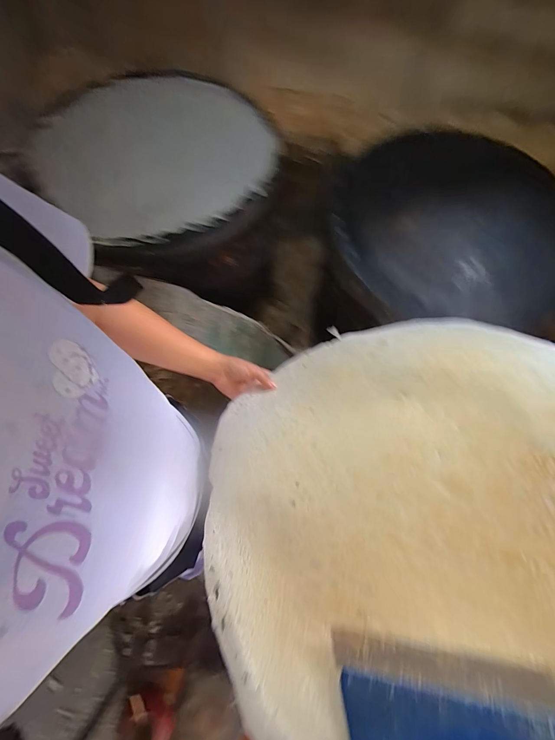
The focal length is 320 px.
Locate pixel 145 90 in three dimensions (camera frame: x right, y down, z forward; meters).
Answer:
(-0.323, -0.687, 0.777)

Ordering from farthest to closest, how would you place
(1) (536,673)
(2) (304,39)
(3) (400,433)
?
(2) (304,39)
(3) (400,433)
(1) (536,673)

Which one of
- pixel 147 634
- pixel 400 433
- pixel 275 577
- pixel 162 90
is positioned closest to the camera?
pixel 275 577

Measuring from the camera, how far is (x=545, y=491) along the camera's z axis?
329 millimetres

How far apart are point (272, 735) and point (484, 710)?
176 mm

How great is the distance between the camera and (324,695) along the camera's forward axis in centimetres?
27.9

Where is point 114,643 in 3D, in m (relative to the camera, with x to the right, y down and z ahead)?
(-0.543, 0.912, 1.054)

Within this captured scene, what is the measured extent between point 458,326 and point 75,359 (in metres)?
0.534

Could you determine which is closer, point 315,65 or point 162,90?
point 162,90

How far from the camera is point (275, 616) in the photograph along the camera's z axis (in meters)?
0.328

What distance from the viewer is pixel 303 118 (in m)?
0.994

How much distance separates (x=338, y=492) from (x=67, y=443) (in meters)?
0.293

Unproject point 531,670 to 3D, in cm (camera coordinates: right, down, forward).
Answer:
(20.8, 24.5, 25.8)

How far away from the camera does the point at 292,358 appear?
0.603 metres

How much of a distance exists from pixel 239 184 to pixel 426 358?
0.601 metres

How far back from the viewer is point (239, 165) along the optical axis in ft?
2.583

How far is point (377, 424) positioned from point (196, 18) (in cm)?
126.1

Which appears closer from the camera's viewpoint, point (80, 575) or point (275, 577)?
point (80, 575)

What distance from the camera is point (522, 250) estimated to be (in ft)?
2.278

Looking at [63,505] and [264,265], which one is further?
[264,265]

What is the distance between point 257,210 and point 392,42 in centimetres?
74.0

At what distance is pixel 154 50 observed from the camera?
105.7cm

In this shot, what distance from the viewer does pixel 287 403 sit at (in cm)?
51.5
